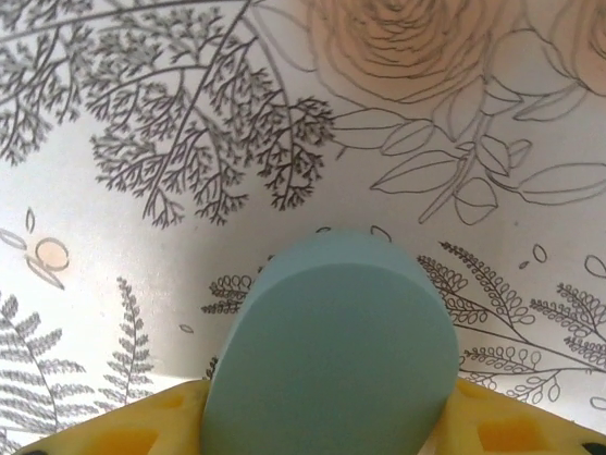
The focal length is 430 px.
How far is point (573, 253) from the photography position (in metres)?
0.09

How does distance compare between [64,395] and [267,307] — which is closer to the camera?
[267,307]

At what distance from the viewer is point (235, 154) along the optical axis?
0.283 feet

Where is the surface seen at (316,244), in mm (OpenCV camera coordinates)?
(2, 3, 82)

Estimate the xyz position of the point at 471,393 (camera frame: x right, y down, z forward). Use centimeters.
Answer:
(3.2, 3.2, 8.0)

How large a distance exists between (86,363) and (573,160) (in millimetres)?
118

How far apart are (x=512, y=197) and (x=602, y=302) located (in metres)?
0.03

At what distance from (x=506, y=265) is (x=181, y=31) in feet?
0.27

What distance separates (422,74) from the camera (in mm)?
81

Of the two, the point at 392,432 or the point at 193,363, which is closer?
the point at 392,432

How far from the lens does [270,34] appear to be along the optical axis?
8.0cm

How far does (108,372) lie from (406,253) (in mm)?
77

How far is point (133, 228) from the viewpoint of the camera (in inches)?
3.59

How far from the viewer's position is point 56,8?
0.08 m

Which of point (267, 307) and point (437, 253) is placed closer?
point (267, 307)

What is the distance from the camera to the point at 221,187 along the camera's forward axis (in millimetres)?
88

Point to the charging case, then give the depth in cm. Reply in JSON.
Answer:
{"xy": [330, 357], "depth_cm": 7.1}

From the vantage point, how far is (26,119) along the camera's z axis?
0.09 m
